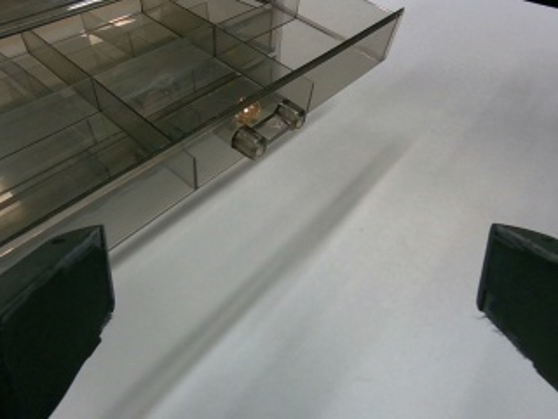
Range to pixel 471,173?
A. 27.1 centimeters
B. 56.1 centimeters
A. 27.1 centimeters
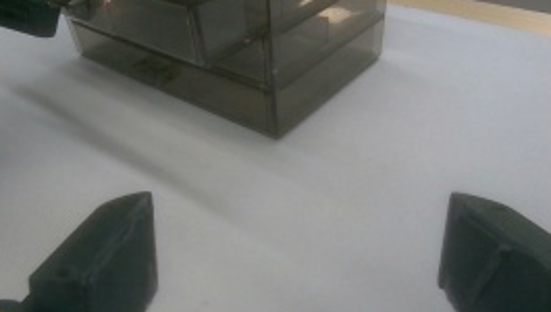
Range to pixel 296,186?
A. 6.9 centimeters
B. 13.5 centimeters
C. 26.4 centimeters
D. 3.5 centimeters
C. 26.4 centimeters
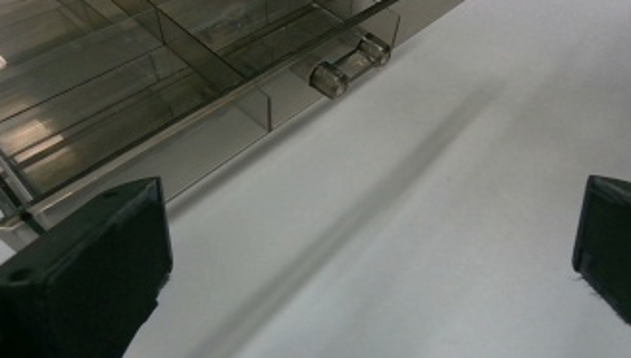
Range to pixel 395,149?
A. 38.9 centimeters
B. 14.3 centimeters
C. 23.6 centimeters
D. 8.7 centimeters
C. 23.6 centimeters
